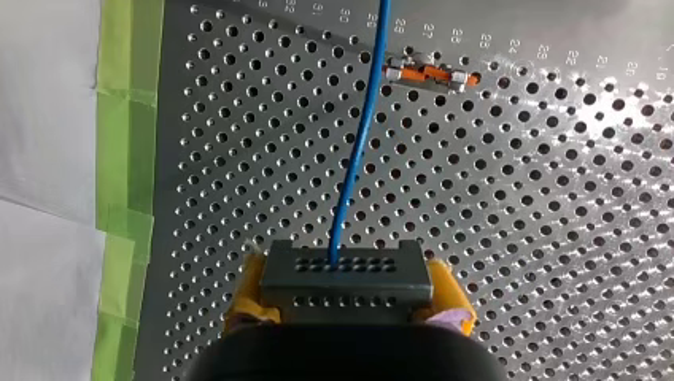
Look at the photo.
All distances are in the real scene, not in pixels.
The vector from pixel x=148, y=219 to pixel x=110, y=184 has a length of 42 millimeters.
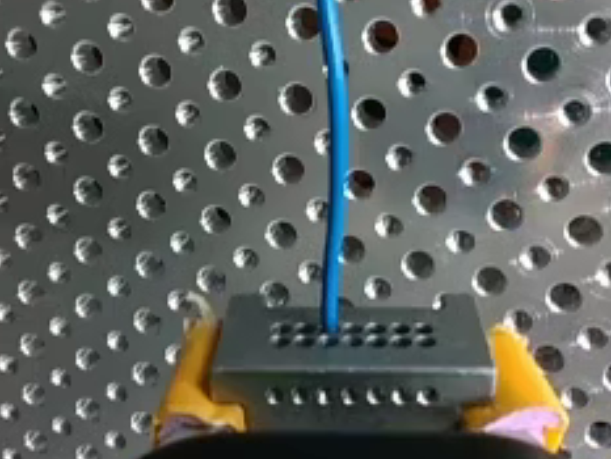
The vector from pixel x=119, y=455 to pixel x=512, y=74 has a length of 184 millimeters.
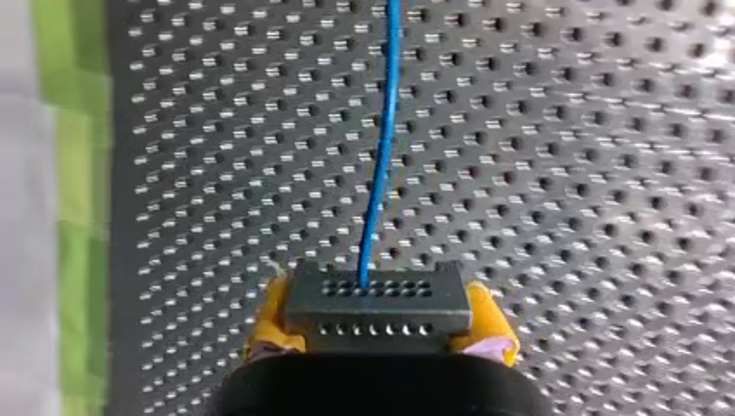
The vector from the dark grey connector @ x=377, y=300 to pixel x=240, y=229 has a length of 244 millimeters.
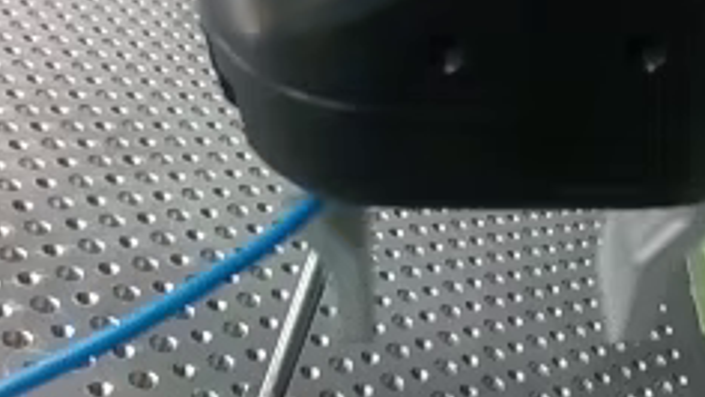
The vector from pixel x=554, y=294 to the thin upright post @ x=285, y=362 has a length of 187 millimeters.
